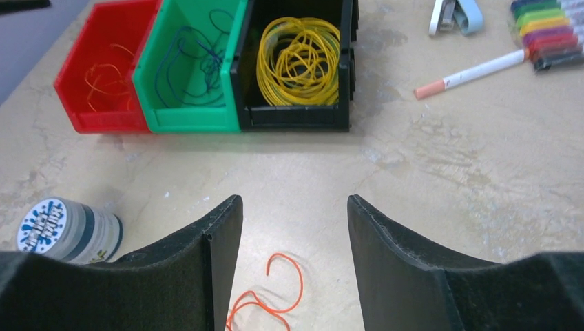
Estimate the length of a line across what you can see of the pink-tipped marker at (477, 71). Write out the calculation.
Actual span ≈ 12.7 cm
Edges: (414, 95), (528, 53)
Span in pixels = √((528 - 414)² + (95 - 53)²) = 121 px
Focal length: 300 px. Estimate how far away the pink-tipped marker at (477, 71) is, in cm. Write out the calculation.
Distance = focal length × actual span / span in pixels = 300 × 12.7 / 121 = 31.5 cm
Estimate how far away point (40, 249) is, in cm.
28.5
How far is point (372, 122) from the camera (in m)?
0.333
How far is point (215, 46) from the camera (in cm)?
43.1
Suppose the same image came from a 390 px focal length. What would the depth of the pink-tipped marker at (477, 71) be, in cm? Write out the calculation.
Distance = focal length × actual span / span in pixels = 390 × 12.7 / 121 = 40.9 cm
